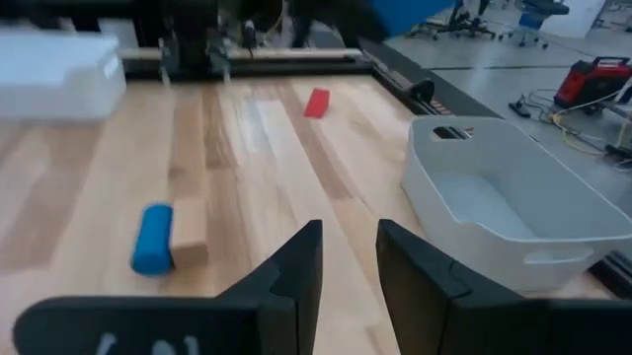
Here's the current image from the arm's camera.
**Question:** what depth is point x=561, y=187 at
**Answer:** Approximately 32.2cm.

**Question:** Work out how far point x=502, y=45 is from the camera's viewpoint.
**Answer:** That's 450.6cm.

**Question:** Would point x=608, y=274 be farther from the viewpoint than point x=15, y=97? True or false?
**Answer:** false

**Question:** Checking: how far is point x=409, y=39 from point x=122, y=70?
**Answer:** Estimated: 449.3cm.

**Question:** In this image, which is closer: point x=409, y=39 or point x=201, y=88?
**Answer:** Point x=201, y=88 is closest.

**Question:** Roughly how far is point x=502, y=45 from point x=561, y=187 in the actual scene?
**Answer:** Somewhere around 515.3cm.

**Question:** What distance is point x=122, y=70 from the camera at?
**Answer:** Approximately 51.4cm.

